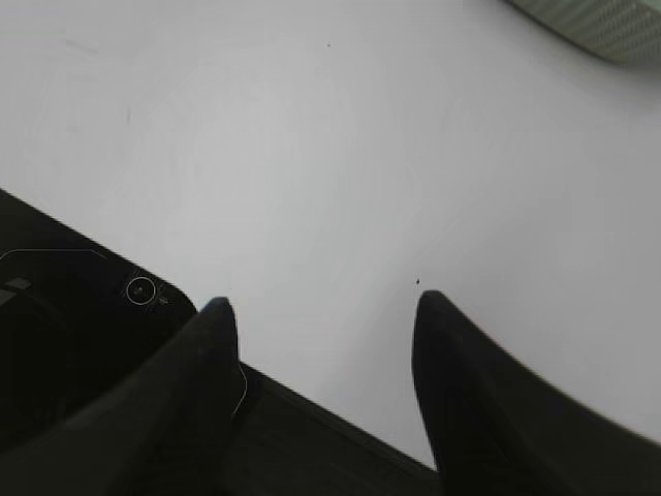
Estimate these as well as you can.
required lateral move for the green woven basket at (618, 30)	Right
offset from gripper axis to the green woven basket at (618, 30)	Right 20 centimetres and up 5 centimetres
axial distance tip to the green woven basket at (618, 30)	27 centimetres
